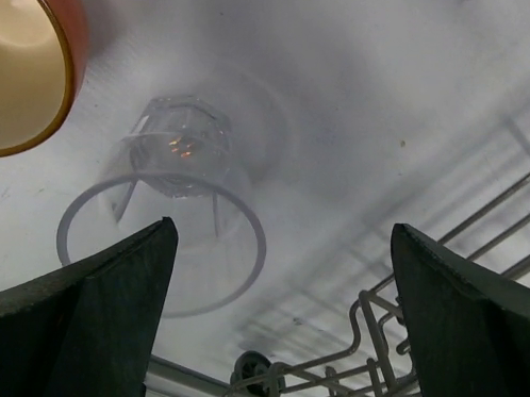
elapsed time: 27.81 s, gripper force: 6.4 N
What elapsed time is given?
27.81 s
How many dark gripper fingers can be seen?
Two
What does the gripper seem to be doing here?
Reaching for a cup near a rack
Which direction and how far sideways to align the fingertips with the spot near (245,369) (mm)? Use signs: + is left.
28
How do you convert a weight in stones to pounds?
Multiply the number of stones by 14 to get pounds.
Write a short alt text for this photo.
A gripper above a pale surface with a clear cup, an orange-brown rimmed vessel and a wire rack.
